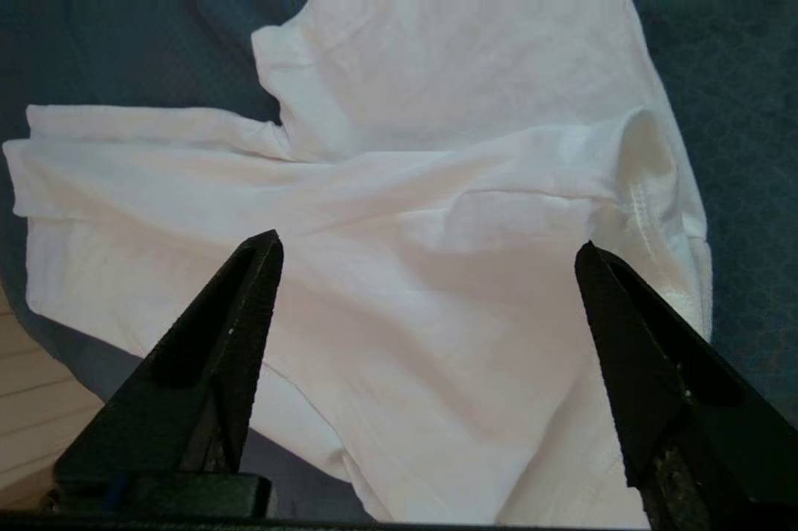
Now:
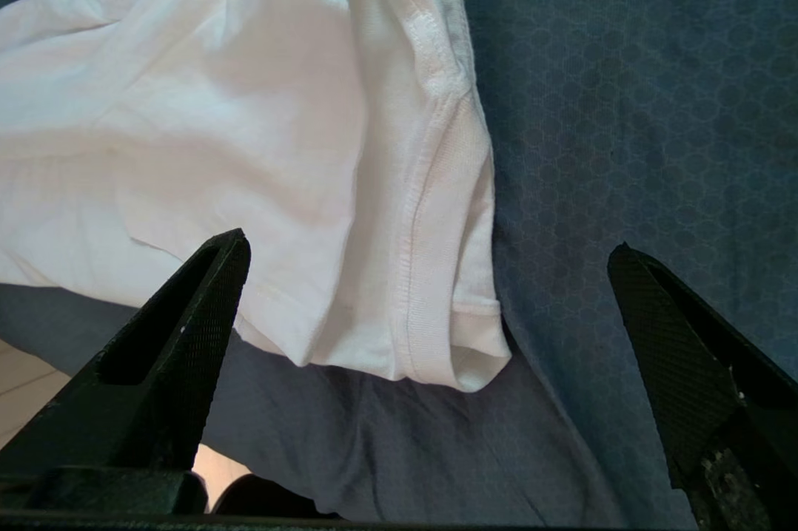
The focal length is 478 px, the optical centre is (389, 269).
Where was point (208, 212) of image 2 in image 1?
[354, 371]
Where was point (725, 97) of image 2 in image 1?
out of view
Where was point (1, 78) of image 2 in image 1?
[162, 169]
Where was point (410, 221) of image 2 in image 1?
[596, 469]
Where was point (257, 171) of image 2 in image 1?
[434, 369]
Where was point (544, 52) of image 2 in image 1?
[786, 339]
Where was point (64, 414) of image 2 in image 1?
on the gripper
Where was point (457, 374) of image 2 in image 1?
out of view
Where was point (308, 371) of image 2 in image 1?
out of view
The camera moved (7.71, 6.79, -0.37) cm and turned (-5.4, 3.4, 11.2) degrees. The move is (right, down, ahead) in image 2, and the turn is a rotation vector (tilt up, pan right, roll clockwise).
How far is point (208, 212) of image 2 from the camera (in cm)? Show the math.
Match in image 1: (354, 371)
Lens distortion: small
With the camera's turn undone = (354, 371) rotated by (5.4, -3.4, -11.2) degrees = (342, 333)
Shift in x = 342 - 208 = 134 px
Pixels from centre = 342 - 389 = -47 px
Depth = (focal length * move right - pixels from centre * move ahead) / shift = (478 * 7.71 - (-47) * (-0.37)) / 134 = (3685.38 - 17.39) / 134 = 3667.99 / 134 = 27.4 cm
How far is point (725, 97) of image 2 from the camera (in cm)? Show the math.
Match in image 1: out of view, so can't triangulate
Estimated depth ≈ 16.8 cm
